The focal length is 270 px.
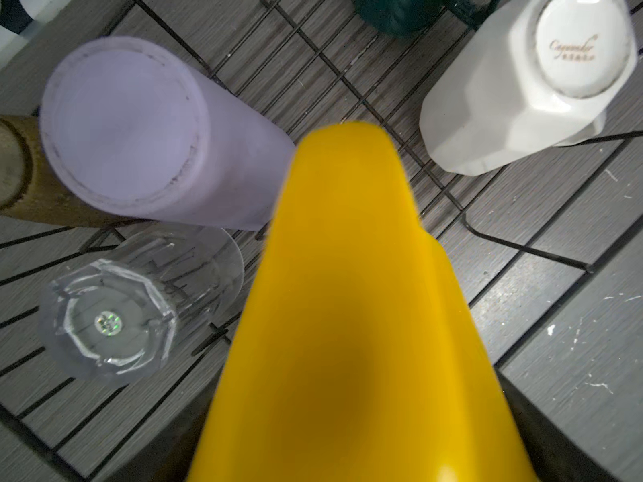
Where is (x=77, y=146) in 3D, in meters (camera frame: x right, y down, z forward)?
(-0.086, -0.032, 0.108)

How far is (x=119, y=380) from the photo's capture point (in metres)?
0.169

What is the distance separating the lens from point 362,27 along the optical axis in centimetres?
23.3

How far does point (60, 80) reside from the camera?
0.350 ft

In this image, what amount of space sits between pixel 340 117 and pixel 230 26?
0.123 metres

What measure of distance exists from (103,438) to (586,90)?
45.9 cm

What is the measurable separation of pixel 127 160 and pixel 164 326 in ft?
0.298

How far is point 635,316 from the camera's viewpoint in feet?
0.777

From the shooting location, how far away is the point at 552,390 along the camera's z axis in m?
0.254

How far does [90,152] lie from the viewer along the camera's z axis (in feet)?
0.353

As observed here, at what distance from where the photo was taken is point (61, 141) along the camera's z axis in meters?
0.108

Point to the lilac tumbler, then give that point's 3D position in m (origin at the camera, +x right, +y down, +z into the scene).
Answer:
(149, 133), at (-0.061, -0.036, 0.105)

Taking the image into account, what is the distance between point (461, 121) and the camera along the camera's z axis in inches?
5.99

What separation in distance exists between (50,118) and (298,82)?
7.16 inches

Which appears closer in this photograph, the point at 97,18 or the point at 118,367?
the point at 118,367

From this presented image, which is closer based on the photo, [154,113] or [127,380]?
[154,113]

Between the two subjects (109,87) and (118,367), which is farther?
(118,367)

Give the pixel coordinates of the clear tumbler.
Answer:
[128, 308]

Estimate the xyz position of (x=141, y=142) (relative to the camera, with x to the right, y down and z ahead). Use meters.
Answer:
(-0.064, -0.034, 0.106)

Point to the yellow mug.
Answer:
[358, 312]
